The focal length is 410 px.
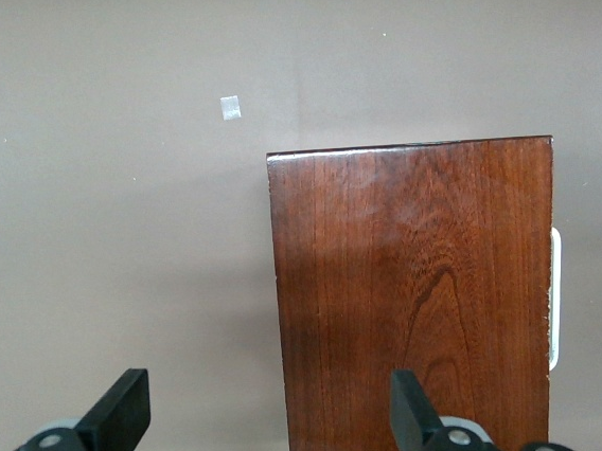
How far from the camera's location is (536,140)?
367 mm

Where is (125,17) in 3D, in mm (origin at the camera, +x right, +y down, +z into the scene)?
(-234, -278, 543)

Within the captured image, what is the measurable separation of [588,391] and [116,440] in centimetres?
72.5

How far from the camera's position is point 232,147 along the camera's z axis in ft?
1.860

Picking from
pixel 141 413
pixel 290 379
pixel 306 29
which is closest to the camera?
pixel 141 413

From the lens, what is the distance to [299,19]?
54.9 cm

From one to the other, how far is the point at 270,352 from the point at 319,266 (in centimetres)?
27.8

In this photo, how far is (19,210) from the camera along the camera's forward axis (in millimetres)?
570

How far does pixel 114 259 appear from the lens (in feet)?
1.907

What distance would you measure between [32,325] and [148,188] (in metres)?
0.268

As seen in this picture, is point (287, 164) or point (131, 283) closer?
point (287, 164)

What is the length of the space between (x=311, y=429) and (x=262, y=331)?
0.714 feet

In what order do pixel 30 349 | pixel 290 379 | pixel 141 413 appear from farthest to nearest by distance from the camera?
pixel 30 349, pixel 290 379, pixel 141 413

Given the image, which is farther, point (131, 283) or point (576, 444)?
point (576, 444)

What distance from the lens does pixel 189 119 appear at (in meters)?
0.561

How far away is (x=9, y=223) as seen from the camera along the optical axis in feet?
1.876

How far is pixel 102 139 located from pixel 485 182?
486 mm

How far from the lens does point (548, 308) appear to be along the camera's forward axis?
386 millimetres

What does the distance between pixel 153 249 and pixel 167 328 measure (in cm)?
11.9

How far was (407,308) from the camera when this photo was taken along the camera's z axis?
15.07 inches

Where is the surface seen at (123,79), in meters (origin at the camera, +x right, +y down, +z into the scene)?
(-0.240, -0.197, 0.552)

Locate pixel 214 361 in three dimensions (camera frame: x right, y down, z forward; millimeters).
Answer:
(-127, 201, 602)
